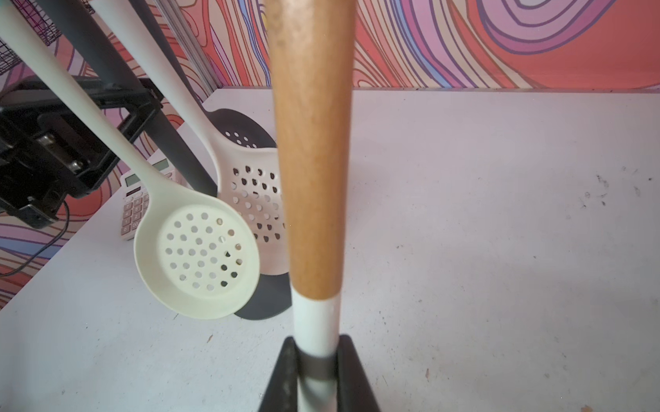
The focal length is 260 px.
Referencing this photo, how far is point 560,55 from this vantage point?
41.4 centimetres

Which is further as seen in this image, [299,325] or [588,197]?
[588,197]

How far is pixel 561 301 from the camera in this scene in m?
0.266

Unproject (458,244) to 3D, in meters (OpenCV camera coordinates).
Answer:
(0.150, 0.042, 0.320)

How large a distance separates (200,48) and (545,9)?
758 millimetres

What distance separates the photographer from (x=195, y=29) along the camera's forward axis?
675 mm

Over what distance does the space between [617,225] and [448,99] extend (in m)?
0.279

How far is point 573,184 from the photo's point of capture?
0.330 metres

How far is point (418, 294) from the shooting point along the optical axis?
0.296 metres

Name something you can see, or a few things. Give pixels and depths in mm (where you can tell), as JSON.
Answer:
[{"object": "wooden-handled slotted spatula", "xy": [252, 196]}, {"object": "wooden handle", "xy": [310, 150], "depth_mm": 59}]

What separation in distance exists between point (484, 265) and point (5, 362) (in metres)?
0.688

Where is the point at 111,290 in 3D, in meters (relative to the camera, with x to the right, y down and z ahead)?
(-0.351, 0.127, 0.403)

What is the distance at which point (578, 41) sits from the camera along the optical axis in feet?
1.293

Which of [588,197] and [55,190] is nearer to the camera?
[55,190]

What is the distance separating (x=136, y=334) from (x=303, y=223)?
41.1 cm

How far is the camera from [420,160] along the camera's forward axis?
1.335ft

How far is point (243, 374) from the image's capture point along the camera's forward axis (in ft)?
0.938

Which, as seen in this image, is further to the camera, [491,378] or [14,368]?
[14,368]
